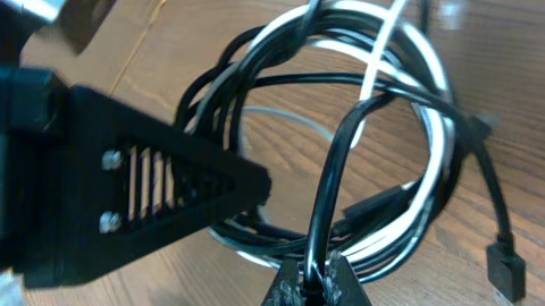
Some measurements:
Query: The spot at pixel (160,108) and the spot at pixel (207,290): which is further from the camera? Reply in plain English.
Result: The spot at pixel (160,108) is further.
Query: Of the spot at pixel (120,74) and the spot at pixel (239,298), which has the smaller depth? Reply in plain English.
Result: That's the spot at pixel (239,298).
Query: Need depth of the spot at pixel (158,243) from the camera. Reply in plain English.
Result: Depth: 13.4 centimetres.
Query: depth of the spot at pixel (392,212)
Reply in plain English.
Result: Around 14.3 centimetres.
Query: how about the spot at pixel (541,76), is it farther than 50 centimetres from the camera
Result: no
Query: Measure how far the spot at pixel (207,290) and the spot at pixel (160,108) are from each other. Reply in plain English.
Result: Estimated: 35.3 centimetres.
